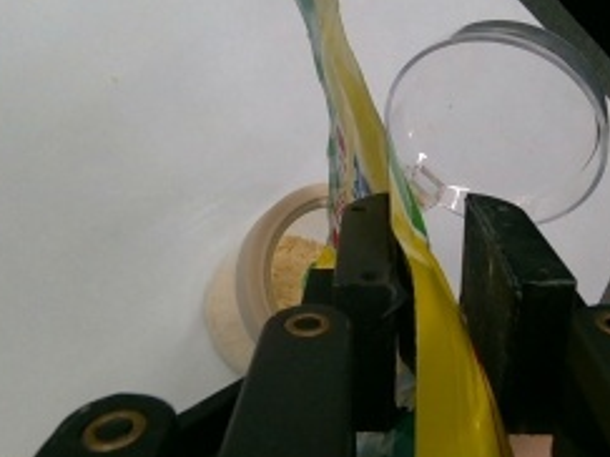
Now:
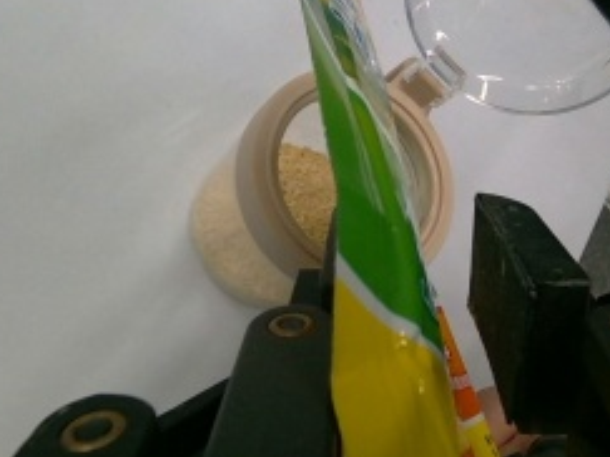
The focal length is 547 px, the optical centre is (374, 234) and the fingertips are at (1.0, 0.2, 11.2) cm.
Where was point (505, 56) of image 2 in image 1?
[481, 171]
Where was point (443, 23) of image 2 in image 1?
[423, 147]
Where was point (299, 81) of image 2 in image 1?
[305, 191]
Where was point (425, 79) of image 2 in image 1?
[411, 189]
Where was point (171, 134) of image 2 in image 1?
[192, 224]
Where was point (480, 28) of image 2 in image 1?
[456, 149]
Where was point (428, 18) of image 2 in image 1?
[410, 144]
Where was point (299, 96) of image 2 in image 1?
[303, 204]
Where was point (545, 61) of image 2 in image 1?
[515, 178]
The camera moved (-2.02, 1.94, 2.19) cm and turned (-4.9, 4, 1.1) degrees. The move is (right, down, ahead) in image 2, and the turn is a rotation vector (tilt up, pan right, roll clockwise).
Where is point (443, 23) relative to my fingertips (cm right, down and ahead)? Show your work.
In image 1: (423, 147)
Lens distortion: small
With the camera's turn undone = (423, 147) rotated by (4.9, -4, -1.1) degrees = (383, 98)
Parallax in y = 98 − 23 = 75 px
Pixels from centre = 98 − 234 = -136 px
Depth = (focal length × move down − pixels from centre × move ahead) / parallax = (547 × 1.94 − (-136) × 2.19) / 75 = (1061.18 − (-297.84)) / 75 = 1359.02 / 75 = 18.1 cm
Right of the camera = (x − centre x) × depth / focal length = (443 − 374) × 18.1 / 547 = 2.3 cm
Down from the camera = (y − centre y) × depth / focal length = (23 − 234) × 18.1 / 547 = -7.0 cm
Offset = (right, down, depth) − fingertips = (2.3, -7.0, 18.1) − (1.0, 0.2, 11.2) = (1.3, -7.2, 6.9) cm
Between the fingers? no
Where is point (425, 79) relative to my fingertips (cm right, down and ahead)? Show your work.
In image 1: (411, 189)
Lens distortion: small
With the camera's turn undone = (411, 189) rotated by (4.9, -4, -1.1) degrees = (372, 141)
Parallax in y = 141 − 79 = 62 px
Pixels from centre = 141 − 234 = -93 px
Depth = (focal length × move down − pixels from centre × move ahead) / parallax = (547 × 1.94 − (-93) × 2.19) / 62 = (1061.18 − (-203.67)) / 62 = 1264.85 / 62 = 20.4 cm
Right of the camera = (x − centre x) × depth / focal length = (425 − 374) × 20.4 / 547 = 1.9 cm
Down from the camera = (y − centre y) × depth / focal length = (79 − 234) × 20.4 / 547 = -5.8 cm
Offset = (right, down, depth) − fingertips = (1.9, -5.8, 20.4) − (1.0, 0.2, 11.2) = (0.9, -6.0, 9.2) cm
Between the fingers? no
